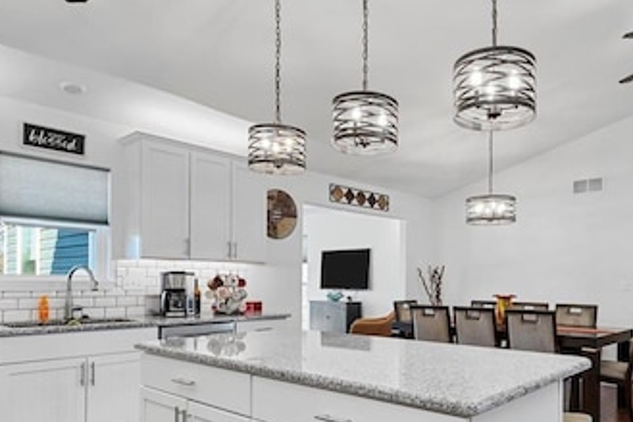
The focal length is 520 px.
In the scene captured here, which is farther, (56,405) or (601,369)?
(601,369)

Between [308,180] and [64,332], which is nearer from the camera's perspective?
[64,332]

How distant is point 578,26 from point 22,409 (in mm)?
4607

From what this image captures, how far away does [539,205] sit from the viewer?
6524 mm

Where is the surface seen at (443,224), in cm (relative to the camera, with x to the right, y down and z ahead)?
(193, 21, 761)

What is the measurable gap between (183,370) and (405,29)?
279 centimetres

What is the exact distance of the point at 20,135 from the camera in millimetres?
4118

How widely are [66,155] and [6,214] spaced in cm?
60

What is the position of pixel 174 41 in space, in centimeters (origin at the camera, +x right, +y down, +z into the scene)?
(-88, -107, 381)

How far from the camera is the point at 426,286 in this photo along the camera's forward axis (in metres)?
7.41

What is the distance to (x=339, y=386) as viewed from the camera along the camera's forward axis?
1.54 meters

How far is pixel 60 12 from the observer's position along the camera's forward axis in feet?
11.2

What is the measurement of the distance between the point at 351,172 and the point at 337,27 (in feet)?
8.52

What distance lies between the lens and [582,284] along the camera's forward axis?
5.98m

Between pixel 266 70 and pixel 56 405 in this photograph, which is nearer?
pixel 56 405

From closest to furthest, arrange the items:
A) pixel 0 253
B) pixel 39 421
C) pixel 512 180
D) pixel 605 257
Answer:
pixel 39 421, pixel 0 253, pixel 605 257, pixel 512 180

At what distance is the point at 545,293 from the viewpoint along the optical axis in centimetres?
630

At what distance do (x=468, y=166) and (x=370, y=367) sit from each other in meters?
5.37

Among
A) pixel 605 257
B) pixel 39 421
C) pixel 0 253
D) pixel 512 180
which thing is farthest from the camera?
pixel 512 180

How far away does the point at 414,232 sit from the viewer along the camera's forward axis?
289 inches

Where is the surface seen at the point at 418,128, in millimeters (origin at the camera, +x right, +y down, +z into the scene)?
(1096, -834, 5465)

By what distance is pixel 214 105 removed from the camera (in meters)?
4.58

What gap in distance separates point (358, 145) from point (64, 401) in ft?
8.43
